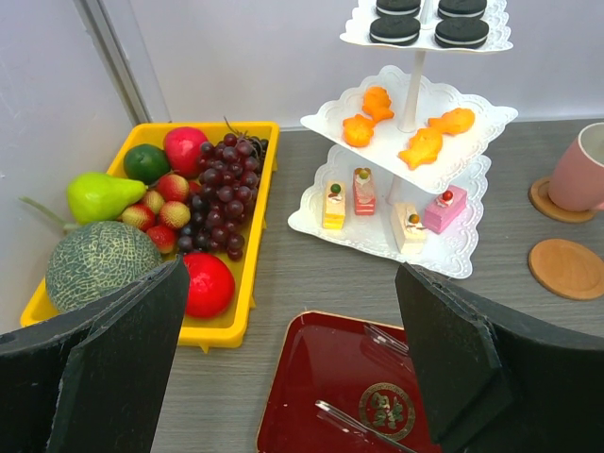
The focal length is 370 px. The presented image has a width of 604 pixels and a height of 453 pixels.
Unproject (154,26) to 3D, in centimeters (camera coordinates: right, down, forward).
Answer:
(-23.6, -32.1, 58.3)

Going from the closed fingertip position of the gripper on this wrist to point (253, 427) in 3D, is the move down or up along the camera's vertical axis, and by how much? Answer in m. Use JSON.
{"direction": "down", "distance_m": 0.183}

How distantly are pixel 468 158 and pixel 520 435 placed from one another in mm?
377

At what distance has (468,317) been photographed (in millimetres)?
91

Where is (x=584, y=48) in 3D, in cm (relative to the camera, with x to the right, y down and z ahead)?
(46.3, -29.6, 60.3)

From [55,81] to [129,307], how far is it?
0.52 meters

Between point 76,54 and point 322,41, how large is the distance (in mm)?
367

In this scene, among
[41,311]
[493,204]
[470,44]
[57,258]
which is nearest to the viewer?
[470,44]

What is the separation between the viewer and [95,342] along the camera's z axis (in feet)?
0.26

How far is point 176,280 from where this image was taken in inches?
5.31

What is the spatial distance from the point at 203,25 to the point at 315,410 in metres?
0.57

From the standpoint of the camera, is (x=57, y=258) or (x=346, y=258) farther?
(x=346, y=258)

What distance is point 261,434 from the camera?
1.179 ft

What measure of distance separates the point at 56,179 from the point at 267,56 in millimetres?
373

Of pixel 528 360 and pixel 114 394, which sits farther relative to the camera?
pixel 114 394

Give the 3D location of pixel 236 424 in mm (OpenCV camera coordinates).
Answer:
(-68, 199, 373)

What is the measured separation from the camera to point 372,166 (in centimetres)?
60.0

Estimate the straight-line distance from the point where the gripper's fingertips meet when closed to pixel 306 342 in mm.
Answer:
296

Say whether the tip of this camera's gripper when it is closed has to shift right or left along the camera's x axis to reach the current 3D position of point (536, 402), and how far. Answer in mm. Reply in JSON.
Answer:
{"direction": "right", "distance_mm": 45}

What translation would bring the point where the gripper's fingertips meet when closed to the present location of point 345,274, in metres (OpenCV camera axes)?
(0.059, 0.041, 0.332)

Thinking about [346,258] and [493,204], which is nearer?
[346,258]

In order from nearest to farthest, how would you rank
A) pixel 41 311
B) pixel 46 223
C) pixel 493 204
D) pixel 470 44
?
pixel 470 44
pixel 41 311
pixel 46 223
pixel 493 204

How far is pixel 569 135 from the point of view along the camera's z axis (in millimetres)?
639

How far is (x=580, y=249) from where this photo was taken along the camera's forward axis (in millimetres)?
476

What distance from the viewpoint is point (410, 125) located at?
446 mm

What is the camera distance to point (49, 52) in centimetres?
47.1

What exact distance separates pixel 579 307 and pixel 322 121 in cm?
37.8
